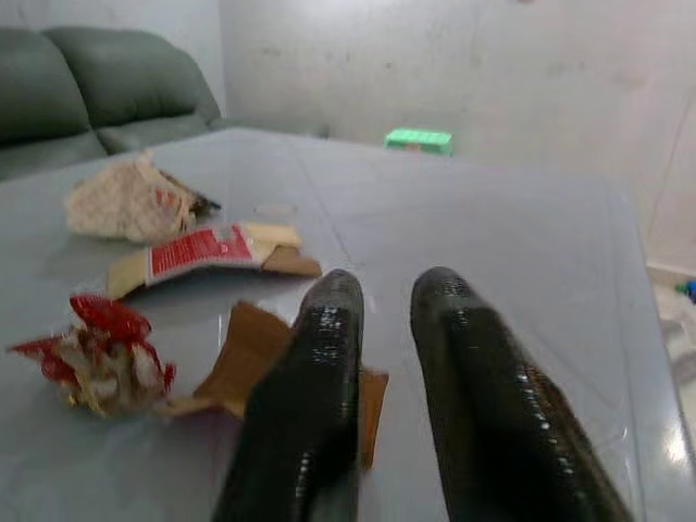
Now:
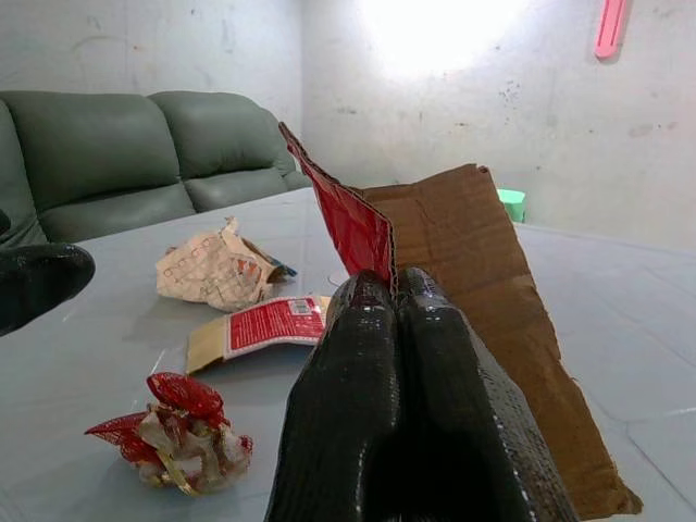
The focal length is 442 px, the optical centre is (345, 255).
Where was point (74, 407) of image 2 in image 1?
out of view
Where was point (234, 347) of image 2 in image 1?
[156, 274]
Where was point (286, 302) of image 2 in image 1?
[210, 231]
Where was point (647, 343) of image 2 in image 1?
[549, 250]
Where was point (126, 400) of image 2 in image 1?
[43, 332]
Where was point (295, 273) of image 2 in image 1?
[219, 207]
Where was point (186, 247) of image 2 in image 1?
[97, 180]
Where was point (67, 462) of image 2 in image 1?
out of view
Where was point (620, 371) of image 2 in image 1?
[525, 274]
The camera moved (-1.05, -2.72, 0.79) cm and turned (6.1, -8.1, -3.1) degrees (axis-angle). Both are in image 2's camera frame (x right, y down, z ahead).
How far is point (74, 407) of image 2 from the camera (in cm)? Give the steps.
Same point in image 1: out of view, so can't triangulate
Estimated depth ≈ 30.0 cm
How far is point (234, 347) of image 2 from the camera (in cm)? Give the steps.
Same point in image 1: (156, 274)
Lens distortion: small
With the camera's turn undone = (156, 274) rotated by (-6.1, 8.1, 3.1) degrees = (223, 311)
Shift in y = 311 - 347 = -36 px
Pixels from centre = 311 - 255 = 56 px
Depth = (focal length · move down - pixels from centre · move ahead) / shift = (442 · (-2.72) - 56 · 0.79) / (-36) = (-1202.24 - 44.24) / (-36) = -1246.48 / (-36) = 34.6 cm
